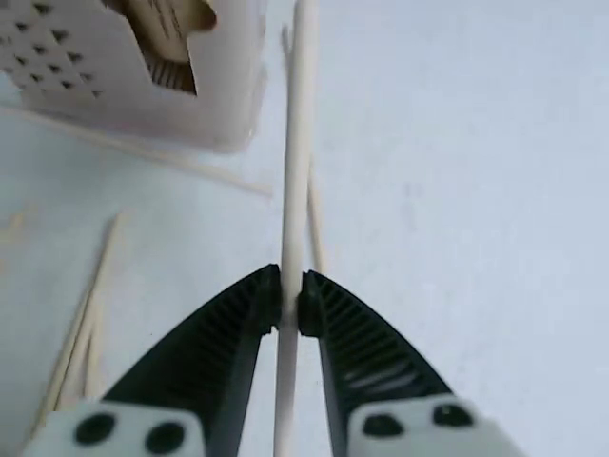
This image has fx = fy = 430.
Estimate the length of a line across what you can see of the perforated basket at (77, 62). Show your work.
Real size ≈ 13.6 cm
Edges: (9, 75), (265, 75)
Apparent size = 265 - 9 = 256 px
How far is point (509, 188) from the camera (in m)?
0.284
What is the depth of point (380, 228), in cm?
26.7
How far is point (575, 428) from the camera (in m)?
0.260
